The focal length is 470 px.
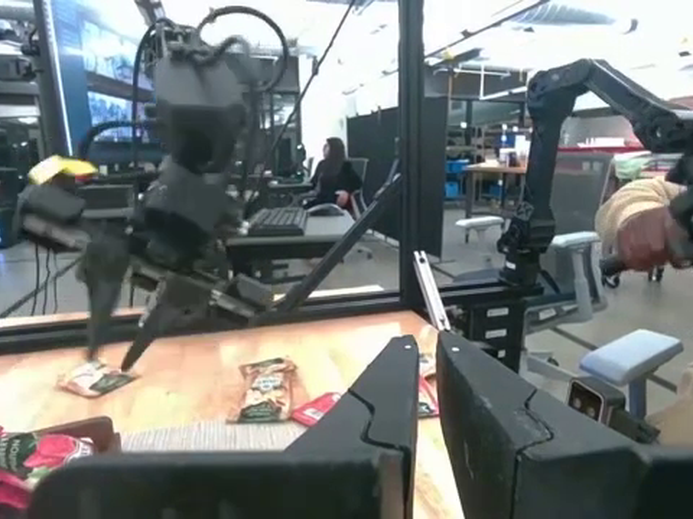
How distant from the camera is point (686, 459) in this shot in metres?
0.032

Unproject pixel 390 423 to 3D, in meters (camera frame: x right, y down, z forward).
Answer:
(0.006, 0.023, 0.064)

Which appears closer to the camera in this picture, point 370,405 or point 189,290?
point 370,405

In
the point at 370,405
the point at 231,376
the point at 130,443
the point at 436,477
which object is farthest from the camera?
the point at 231,376

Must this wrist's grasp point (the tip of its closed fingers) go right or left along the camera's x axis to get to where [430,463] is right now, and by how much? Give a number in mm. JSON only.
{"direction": "right", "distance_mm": 58}

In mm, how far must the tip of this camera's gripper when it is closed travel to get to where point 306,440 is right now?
54

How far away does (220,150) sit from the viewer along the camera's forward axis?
35.6 centimetres

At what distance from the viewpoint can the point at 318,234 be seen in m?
1.267

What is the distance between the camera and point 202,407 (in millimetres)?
524

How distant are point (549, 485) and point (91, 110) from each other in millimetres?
1402

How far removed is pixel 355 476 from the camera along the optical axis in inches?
1.35

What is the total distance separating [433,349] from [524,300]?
324mm

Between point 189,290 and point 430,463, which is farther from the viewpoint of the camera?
point 430,463

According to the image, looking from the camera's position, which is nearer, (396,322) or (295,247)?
(396,322)

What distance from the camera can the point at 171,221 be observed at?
1.106 feet

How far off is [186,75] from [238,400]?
0.351m

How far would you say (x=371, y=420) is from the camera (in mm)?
65

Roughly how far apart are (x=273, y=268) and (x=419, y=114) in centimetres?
61.5

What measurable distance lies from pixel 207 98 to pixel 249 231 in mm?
934

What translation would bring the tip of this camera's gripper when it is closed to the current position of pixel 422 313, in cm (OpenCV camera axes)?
(11.7, 7.5, 70.7)

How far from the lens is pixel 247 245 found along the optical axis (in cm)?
120.4

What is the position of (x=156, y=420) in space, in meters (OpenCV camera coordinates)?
(-0.198, 0.169, 0.501)

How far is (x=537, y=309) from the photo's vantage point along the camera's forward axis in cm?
90.5

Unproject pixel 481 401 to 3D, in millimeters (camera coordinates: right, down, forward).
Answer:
(21, 22, 70)

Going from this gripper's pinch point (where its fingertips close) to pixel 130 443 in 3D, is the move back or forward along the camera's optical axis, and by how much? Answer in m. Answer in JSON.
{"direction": "forward", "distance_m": 0.353}

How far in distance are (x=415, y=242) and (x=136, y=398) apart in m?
0.489

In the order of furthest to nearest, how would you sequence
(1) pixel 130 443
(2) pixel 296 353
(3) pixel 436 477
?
(2) pixel 296 353 > (1) pixel 130 443 > (3) pixel 436 477
